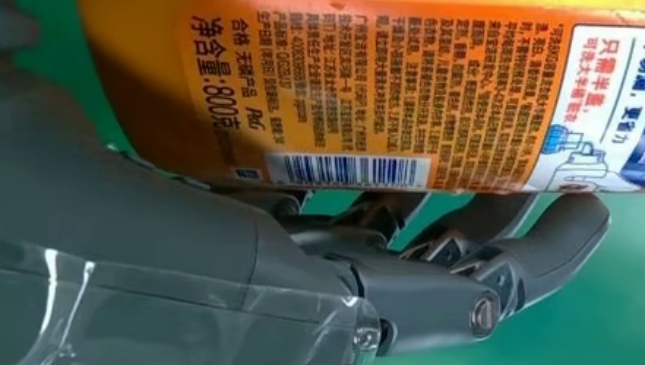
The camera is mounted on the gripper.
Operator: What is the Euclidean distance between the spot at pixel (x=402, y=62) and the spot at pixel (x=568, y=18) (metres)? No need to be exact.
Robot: It comes to 0.03 metres.
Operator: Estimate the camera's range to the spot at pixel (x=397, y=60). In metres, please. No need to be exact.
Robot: About 0.11 metres.
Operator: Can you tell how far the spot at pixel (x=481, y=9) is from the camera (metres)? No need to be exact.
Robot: The spot at pixel (x=481, y=9) sits about 0.10 metres away.
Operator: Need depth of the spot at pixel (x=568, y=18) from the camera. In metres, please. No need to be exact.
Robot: The depth is 0.10 metres.
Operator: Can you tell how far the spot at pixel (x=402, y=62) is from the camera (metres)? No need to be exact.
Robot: The spot at pixel (x=402, y=62) sits about 0.11 metres away.
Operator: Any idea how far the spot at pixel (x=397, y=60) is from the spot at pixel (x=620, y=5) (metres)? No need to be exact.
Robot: That's roughly 0.04 metres.
